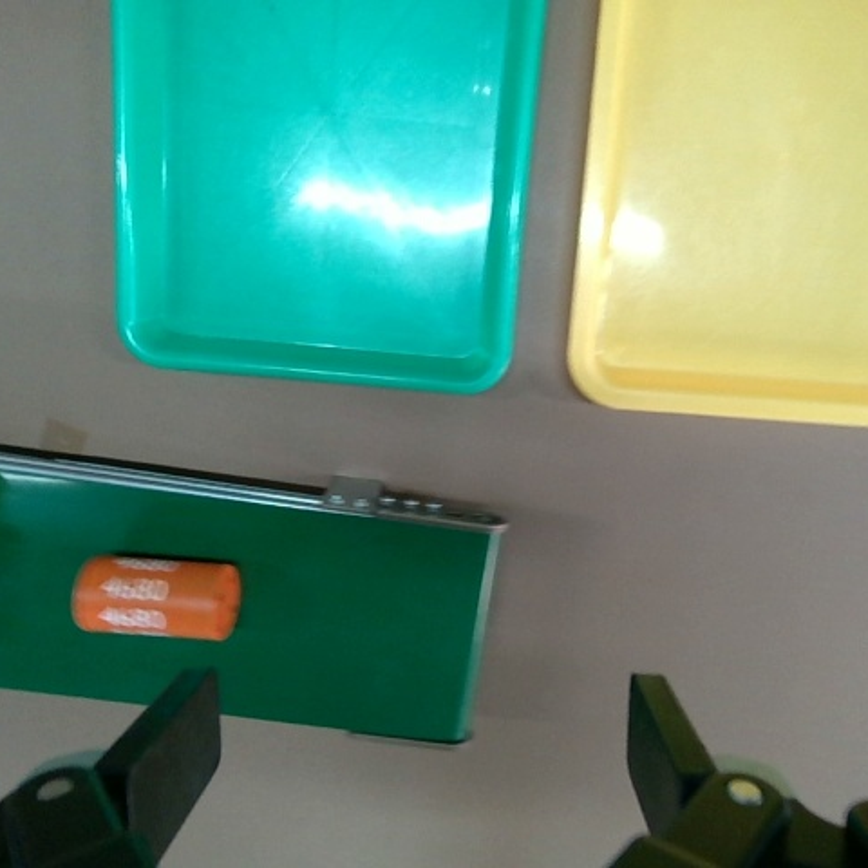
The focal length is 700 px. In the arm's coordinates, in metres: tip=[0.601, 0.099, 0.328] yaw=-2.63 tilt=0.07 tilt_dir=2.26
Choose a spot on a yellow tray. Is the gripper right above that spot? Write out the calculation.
Yellow tray: pixel (803, 161)
Where the gripper would land: (450, 435)
Gap right in the image ≈ 0.233 m
Gap up in the image ≈ 0.179 m
Image right, in the arm's axes = (cos(yaw), sin(yaw)) = (cos(-2.63), sin(-2.63)) = (-0.872, -0.490)
Image up, in the arm's axes = (-sin(yaw), cos(yaw)) = (0.490, -0.872)
Move = gap right × image right + gap up × image up = 0.233 × (-0.872, -0.490) + 0.179 × (0.490, -0.872) = (-0.115, -0.270) m
New position = tip + move = (0.601, 0.099) + (-0.115, -0.270) = (0.486, -0.171) m
Distance to move = √((-0.115)² + (-0.270)²) = 0.293 m
Lined up (within 0.02 m)? 0.293 ≥ 0.02, so no
